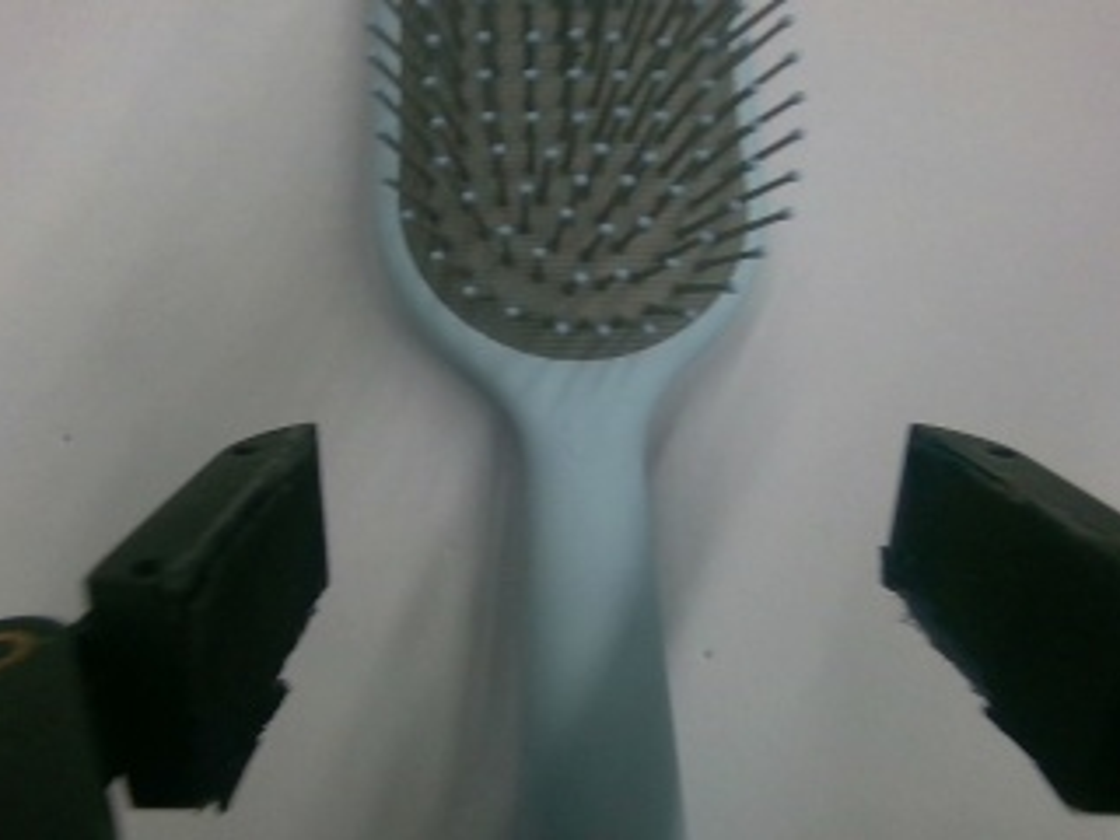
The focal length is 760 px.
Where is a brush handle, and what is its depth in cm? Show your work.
Pixel: (600, 785)
Endpoints: (526, 623), (659, 623)
Apparent size = 659 - 526 = 133 px
True size: about 2.2 cm
Depth = focal length * true size / apparent size = 760 * 2.2 / 133 = 12.6 cm
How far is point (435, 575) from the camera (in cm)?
14.3
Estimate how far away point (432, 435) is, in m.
0.146
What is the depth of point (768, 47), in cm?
16.3
